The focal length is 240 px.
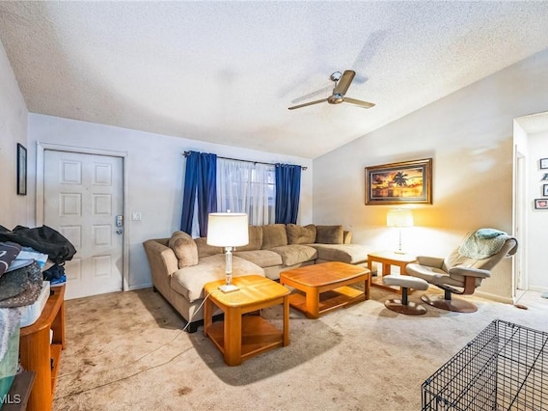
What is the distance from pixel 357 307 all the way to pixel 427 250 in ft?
5.64

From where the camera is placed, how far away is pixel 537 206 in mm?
3573

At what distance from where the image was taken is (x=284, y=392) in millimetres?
1598

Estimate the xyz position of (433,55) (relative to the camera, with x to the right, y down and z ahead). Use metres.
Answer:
(1.73, -1.64, 2.76)

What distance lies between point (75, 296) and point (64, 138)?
201cm

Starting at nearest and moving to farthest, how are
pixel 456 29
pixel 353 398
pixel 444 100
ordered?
pixel 353 398, pixel 456 29, pixel 444 100

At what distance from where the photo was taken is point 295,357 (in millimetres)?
1961

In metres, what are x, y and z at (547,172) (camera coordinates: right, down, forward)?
(3.70, -0.45, 3.50)

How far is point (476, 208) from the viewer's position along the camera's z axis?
11.3 feet

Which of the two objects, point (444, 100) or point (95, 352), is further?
point (444, 100)

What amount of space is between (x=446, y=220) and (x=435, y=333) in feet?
6.23

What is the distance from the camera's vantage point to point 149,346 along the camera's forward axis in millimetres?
2054

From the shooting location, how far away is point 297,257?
4026 millimetres

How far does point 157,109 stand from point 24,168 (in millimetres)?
1513

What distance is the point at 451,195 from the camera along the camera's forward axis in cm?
366

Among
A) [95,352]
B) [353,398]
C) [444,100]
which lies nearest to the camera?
[353,398]

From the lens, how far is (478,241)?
308 cm

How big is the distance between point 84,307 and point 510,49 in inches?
225

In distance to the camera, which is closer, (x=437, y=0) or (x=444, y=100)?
(x=437, y=0)

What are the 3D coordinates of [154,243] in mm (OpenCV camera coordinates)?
(-1581, 501, 3160)

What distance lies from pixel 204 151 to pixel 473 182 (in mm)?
3942

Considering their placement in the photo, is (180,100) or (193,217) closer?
(180,100)

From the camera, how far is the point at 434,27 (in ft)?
7.71
